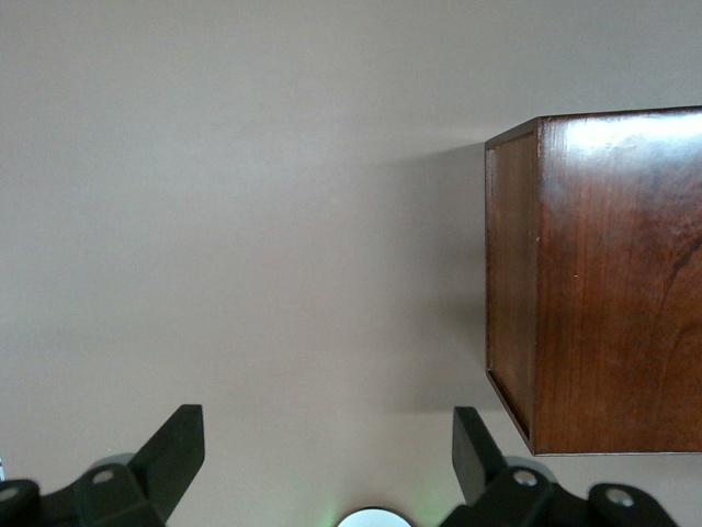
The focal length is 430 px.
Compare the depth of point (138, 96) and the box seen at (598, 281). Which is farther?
point (138, 96)
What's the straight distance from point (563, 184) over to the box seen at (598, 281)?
101 millimeters
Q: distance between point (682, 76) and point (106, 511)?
750 millimeters
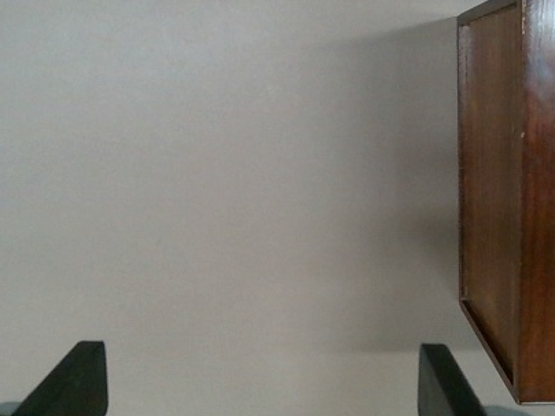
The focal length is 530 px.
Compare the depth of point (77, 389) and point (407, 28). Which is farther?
point (407, 28)
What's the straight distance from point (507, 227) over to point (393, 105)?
219 millimeters
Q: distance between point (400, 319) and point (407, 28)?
354 millimeters
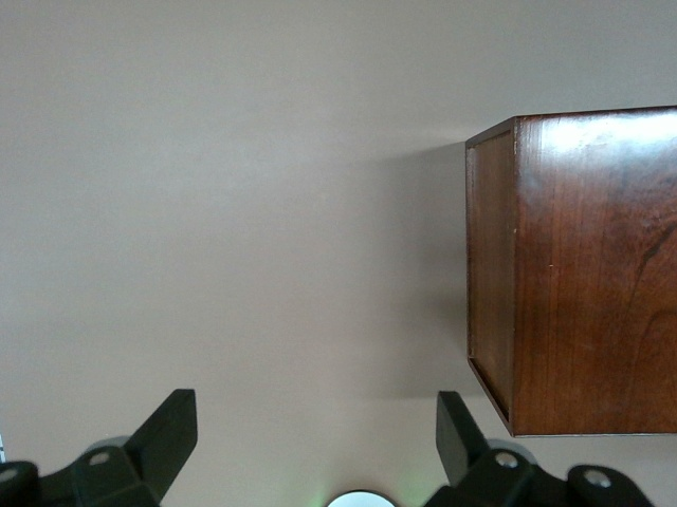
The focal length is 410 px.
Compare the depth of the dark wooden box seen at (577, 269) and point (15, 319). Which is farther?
point (15, 319)
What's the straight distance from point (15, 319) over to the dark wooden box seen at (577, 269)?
856 millimeters
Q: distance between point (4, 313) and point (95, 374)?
186 millimeters
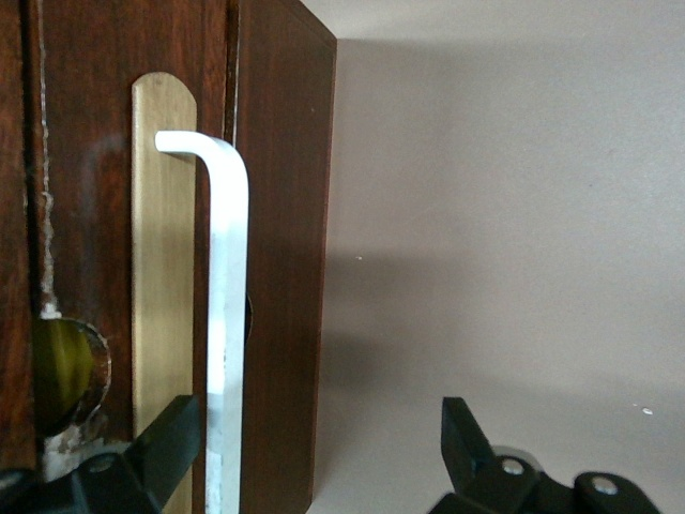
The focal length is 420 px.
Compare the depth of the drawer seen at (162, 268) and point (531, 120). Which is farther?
point (531, 120)
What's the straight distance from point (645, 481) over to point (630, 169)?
176 millimeters
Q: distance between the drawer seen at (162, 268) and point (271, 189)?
87 millimeters
